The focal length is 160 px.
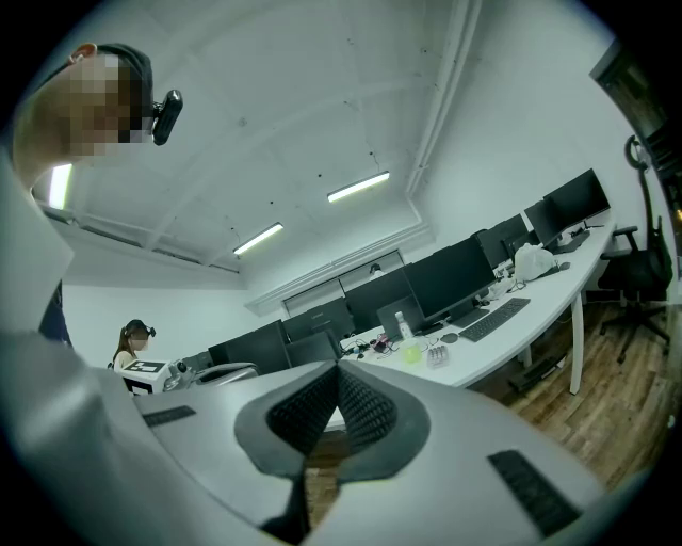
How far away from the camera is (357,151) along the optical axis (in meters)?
2.445

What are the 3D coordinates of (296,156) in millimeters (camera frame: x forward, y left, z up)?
(2152, 700, 1937)

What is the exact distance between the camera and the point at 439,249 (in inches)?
146.34

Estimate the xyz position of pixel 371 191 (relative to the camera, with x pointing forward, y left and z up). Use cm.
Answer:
(356.7, -73.4, 209.0)

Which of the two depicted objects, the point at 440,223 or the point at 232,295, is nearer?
the point at 440,223

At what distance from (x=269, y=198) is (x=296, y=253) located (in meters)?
1.557

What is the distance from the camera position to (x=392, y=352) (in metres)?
0.871

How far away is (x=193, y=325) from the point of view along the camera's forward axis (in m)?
2.303

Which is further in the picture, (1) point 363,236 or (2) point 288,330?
(1) point 363,236

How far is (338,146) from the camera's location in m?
2.232

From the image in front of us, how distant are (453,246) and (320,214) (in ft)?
11.235

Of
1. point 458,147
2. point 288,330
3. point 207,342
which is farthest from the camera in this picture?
point 207,342

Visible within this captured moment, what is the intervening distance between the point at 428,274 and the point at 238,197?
3.127 m

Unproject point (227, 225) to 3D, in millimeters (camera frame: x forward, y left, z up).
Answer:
(2846, 2347, 1091)

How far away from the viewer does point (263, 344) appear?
3.029 ft

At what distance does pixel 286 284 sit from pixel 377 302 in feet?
9.733

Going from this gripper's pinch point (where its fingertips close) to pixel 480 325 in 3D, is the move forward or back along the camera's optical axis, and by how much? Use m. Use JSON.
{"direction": "forward", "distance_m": 0.508}

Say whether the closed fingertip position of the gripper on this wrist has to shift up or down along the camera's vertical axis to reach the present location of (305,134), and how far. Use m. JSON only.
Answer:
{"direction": "up", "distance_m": 2.132}

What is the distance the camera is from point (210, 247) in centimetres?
316.2

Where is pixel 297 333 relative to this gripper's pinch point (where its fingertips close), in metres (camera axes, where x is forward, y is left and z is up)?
(1.119, 0.336, -0.387)

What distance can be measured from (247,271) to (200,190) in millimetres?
2704

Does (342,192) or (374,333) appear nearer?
(374,333)

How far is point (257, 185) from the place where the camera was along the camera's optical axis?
92.58 inches

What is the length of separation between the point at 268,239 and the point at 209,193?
1.913 metres

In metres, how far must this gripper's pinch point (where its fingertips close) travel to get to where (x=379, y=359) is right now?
0.875

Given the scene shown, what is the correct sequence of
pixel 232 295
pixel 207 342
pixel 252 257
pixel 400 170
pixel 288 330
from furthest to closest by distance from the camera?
pixel 252 257 > pixel 232 295 > pixel 400 170 > pixel 207 342 > pixel 288 330

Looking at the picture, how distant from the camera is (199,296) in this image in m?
2.740
